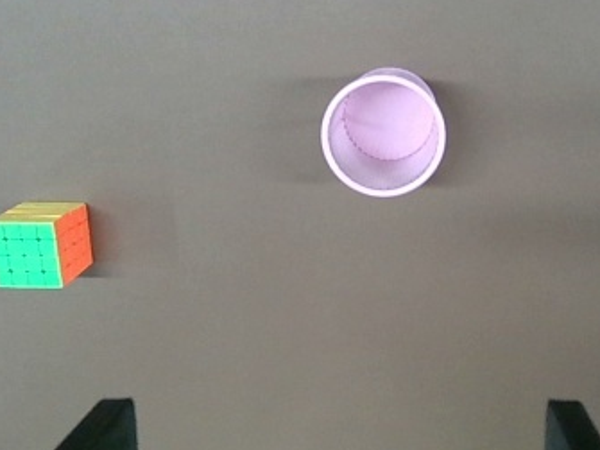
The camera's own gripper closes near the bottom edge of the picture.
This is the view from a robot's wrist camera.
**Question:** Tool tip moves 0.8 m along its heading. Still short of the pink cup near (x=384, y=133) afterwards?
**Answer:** No.

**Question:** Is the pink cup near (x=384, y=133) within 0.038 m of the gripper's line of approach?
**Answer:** No.

